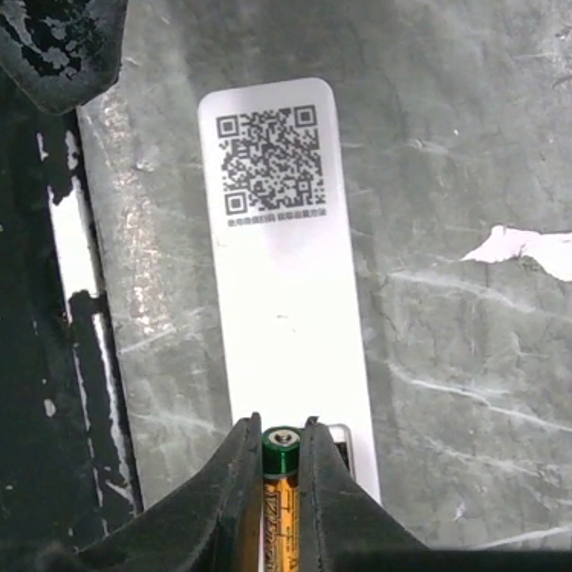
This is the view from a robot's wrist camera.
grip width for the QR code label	25 millimeters
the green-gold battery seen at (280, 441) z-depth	146 millimeters
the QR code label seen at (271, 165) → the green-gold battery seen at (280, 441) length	69 millimeters
